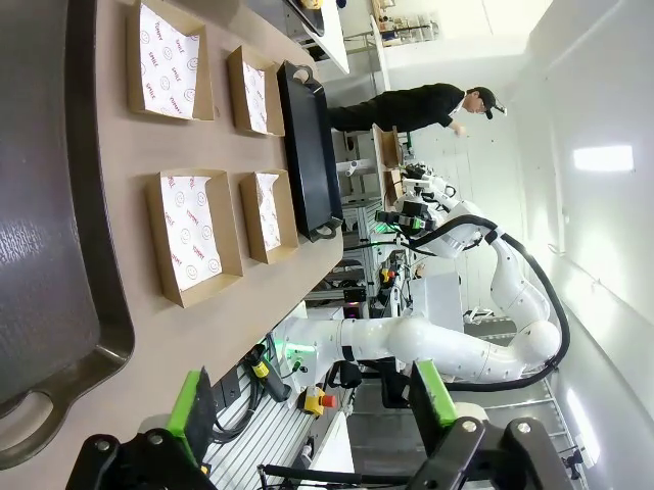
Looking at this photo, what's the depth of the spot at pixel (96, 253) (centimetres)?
About 27.8cm
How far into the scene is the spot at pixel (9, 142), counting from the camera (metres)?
About 0.202m
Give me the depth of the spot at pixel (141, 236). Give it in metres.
About 0.353m
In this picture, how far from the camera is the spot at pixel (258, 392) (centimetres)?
About 82.4cm
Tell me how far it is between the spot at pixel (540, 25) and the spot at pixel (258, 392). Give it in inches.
About 164.9in
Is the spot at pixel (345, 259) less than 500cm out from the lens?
Yes
